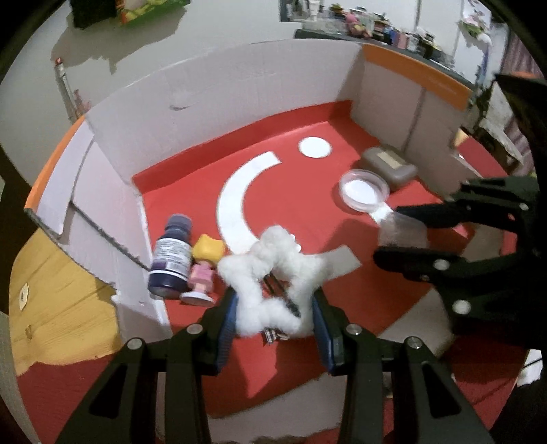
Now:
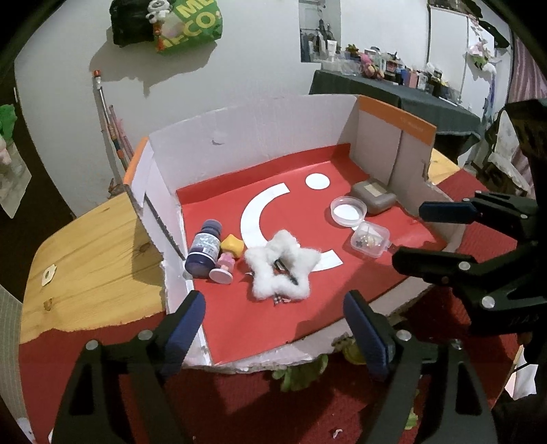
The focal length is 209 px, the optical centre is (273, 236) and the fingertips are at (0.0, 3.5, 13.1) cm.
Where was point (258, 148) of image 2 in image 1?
[235, 109]
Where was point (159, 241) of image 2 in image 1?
[106, 266]
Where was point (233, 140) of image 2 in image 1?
[201, 102]
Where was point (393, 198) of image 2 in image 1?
[414, 171]
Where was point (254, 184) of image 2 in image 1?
[233, 155]
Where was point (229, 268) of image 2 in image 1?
[206, 286]
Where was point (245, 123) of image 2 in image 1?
[215, 77]
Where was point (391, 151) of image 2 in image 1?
[408, 113]
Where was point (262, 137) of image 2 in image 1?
[239, 95]
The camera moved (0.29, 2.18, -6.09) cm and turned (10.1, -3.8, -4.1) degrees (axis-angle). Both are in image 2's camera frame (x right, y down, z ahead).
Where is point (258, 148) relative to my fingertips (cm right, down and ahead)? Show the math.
Same point in image 1: (235, 109)
Lens distortion: too large to triangulate
Depth ~ 24.3 cm
Right of the camera ~ -1.9 cm
Down from the camera ~ -11.0 cm
Offset = (right, down, depth) - fingertips = (-1.9, -11.0, 24.3) - (0.0, 3.5, 13.1) = (-1.9, -14.5, 11.2) cm
Is that point where the fingertips would close? no
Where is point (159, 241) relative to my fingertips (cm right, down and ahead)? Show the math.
Same point in image 1: (106, 266)
Lens distortion: noticeable, but triangulation still works here
Corrected for the turn = (106, 266) rotated by (-10.1, 3.8, 4.1) degrees = (119, 291)
Parallax in y = 291 - 241 = 50 px
Pixels from centre = 291 - 236 = 55 px
Depth = (focal length * move down - pixels from centre * move ahead) / parallax = (209 * 2.18 - 55 * (-6.09)) / 50 = (455.62 - (-334.95)) / 50 = 790.57 / 50 = 15.8 cm
Right of the camera ~ -9.6 cm
Down from the camera ~ 0.5 cm
Offset = (right, down, depth) - fingertips = (-9.6, 0.5, 15.8) - (0.0, 3.5, 13.1) = (-9.6, -3.0, 2.7) cm
Is that point where the fingertips would close? no
